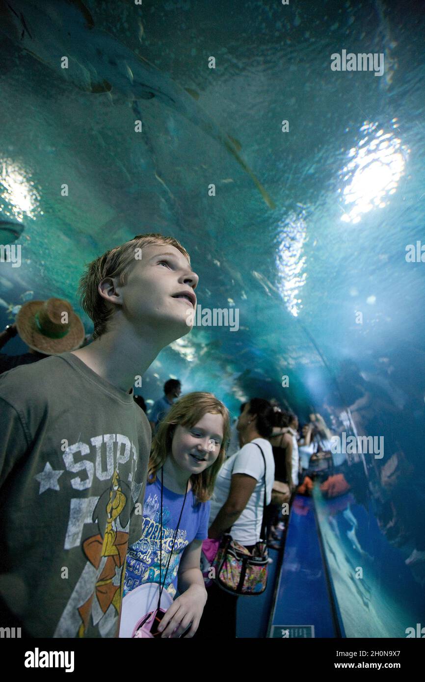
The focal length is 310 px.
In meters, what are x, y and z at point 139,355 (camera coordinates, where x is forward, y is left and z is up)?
(1.12, 0.26, -0.05)

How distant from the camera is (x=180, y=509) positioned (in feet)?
5.64

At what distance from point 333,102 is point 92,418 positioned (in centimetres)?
402

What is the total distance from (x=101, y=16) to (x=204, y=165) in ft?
6.39

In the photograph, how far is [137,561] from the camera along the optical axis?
1520 mm

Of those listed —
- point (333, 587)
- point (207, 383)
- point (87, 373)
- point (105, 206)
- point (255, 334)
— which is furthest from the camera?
point (207, 383)

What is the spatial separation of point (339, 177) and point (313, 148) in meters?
0.48

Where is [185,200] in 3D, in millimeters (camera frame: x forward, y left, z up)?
(5441, 475, 2454)

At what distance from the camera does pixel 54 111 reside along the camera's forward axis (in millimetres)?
4309

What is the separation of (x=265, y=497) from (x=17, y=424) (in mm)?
2513

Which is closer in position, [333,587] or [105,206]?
[333,587]

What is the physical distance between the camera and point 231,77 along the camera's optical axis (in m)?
3.38

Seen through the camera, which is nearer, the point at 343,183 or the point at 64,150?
the point at 343,183

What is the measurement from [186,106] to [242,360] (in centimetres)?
858

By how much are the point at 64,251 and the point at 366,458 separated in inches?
332

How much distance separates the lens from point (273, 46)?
304 centimetres

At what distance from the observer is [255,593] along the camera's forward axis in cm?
243

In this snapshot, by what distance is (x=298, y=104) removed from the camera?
3455 mm

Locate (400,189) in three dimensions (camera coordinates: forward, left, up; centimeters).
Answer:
(343, -207, 167)

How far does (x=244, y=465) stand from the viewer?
262 cm

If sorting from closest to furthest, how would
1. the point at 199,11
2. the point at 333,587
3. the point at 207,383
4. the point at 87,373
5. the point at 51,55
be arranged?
the point at 87,373, the point at 199,11, the point at 51,55, the point at 333,587, the point at 207,383

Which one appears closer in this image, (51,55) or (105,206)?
(51,55)

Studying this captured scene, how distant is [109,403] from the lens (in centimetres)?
103
